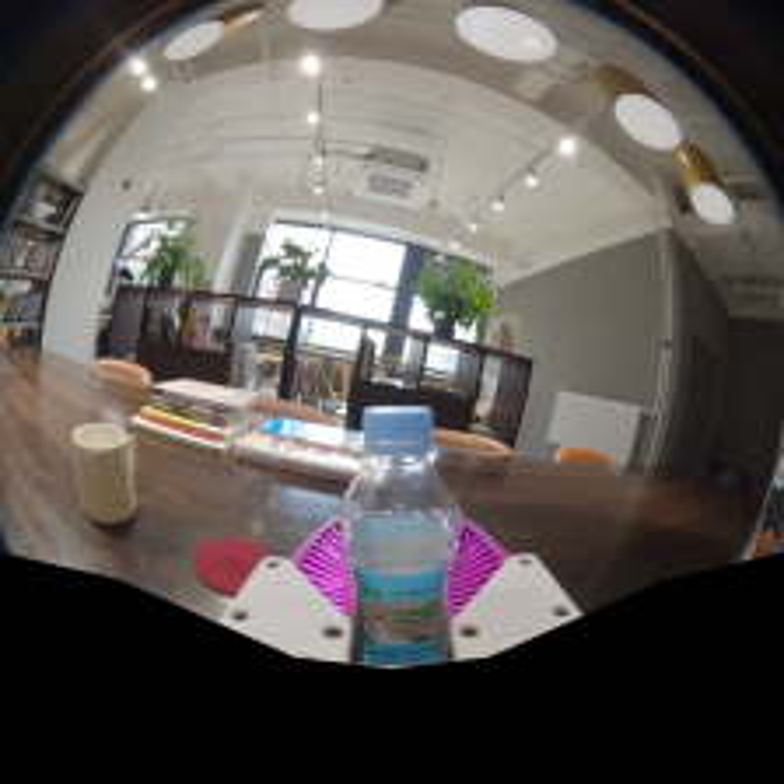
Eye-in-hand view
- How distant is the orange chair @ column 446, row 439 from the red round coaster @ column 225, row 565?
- 85.5 cm.
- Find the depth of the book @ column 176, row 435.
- 46.6 cm.
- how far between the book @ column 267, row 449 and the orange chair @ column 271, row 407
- 45.2 cm.
